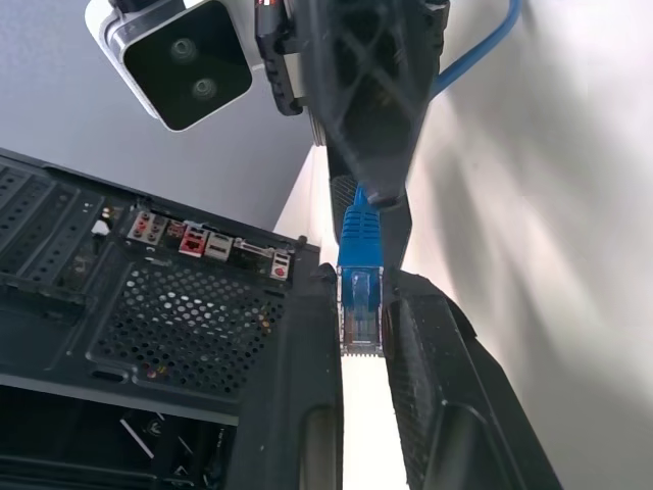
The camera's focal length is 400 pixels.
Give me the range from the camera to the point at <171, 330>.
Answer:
Close to 292 millimetres.
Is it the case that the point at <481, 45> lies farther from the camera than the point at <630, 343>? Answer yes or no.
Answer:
Yes
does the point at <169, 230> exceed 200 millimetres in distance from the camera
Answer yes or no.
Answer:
Yes
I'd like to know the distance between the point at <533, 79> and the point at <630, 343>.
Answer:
Just about 111 millimetres.
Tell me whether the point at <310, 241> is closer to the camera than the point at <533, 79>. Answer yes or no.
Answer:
No
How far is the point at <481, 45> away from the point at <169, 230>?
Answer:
It's about 290 millimetres.
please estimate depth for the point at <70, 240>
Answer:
The camera is 306 millimetres from the point at <70, 240>.
